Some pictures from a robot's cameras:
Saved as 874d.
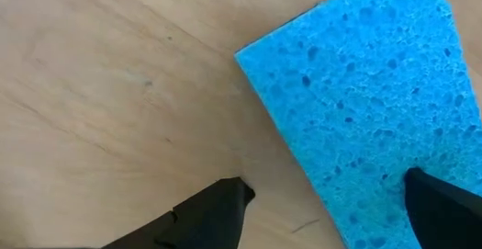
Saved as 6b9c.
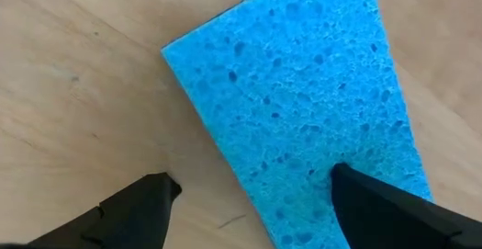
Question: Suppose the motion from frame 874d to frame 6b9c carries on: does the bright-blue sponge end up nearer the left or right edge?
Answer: left

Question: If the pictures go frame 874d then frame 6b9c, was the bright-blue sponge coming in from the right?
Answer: yes

